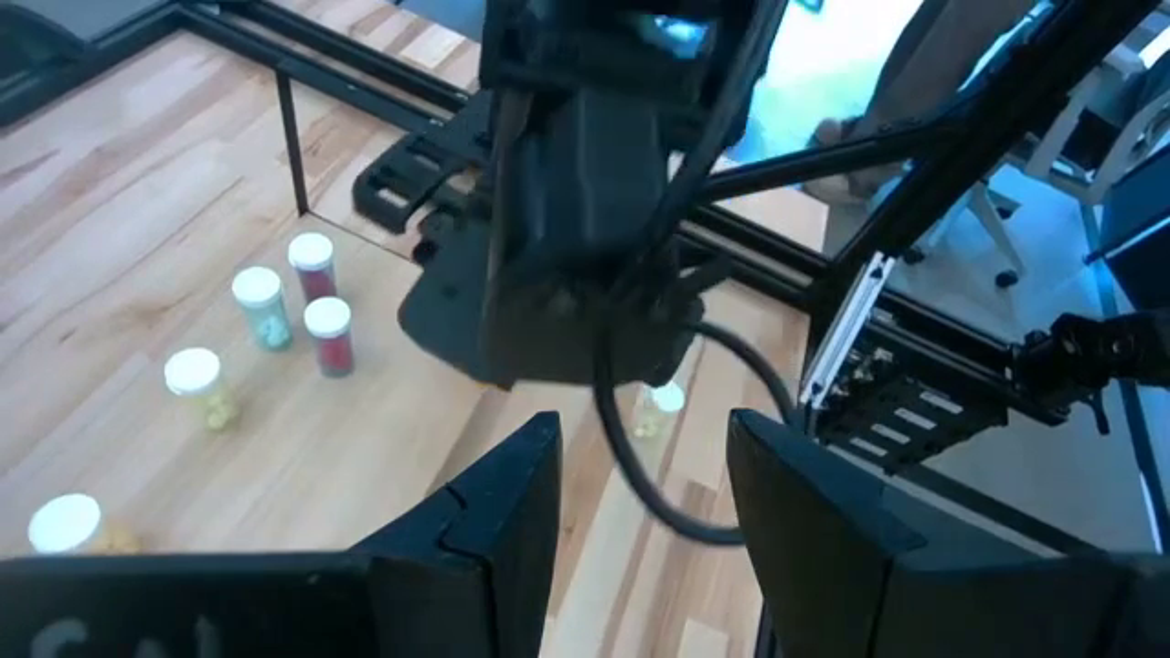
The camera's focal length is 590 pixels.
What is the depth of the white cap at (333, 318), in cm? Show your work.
True size ≈ 2.7 cm
Endpoints: (304, 318), (350, 318)
Size in pixels = 350 - 304 = 46 px
Distance from the camera = focal length · true size / size in pixels = 590 · 2.7 / 46 = 34.6 cm
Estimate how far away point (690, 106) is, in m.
0.17
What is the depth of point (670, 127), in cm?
17.2
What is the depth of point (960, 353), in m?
0.62
